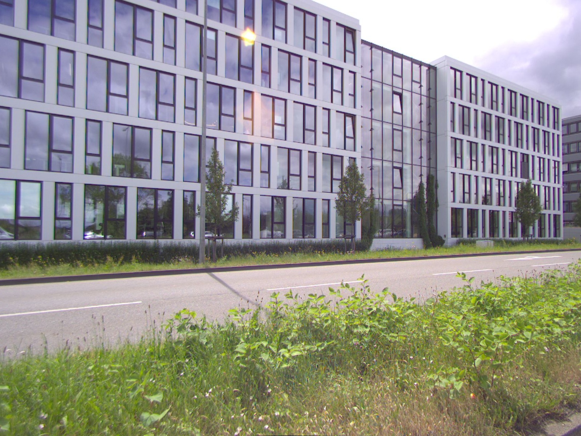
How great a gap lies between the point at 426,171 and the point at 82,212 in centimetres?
3232

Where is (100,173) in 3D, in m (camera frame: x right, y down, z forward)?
(-10.75, -2.43, 20.38)

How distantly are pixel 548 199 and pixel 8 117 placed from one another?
56.9 m

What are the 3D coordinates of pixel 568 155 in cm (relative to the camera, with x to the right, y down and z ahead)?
(4943, -1066, 6309)

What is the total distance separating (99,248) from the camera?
19255 millimetres

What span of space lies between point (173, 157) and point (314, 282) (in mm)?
16341

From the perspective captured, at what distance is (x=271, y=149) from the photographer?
85.3 feet

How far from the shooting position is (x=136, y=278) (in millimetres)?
9293

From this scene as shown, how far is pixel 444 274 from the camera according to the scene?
10.4 meters

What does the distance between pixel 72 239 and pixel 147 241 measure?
379 centimetres

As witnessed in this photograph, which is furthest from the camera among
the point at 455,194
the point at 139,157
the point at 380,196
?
the point at 455,194

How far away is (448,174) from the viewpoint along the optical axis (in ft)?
120

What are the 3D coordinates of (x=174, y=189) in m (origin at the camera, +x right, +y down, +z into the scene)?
(-7.26, -1.70, 22.44)

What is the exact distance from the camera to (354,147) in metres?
30.2

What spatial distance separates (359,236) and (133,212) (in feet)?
56.6

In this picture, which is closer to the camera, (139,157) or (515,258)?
(515,258)

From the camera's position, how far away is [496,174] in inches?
1625

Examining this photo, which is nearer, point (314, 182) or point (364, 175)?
point (364, 175)

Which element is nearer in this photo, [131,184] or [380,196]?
[131,184]

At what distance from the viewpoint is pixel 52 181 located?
1921 centimetres

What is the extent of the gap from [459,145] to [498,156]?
7.12 m

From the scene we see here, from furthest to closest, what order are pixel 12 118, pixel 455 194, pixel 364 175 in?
1. pixel 455 194
2. pixel 364 175
3. pixel 12 118

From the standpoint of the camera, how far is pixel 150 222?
75.0ft
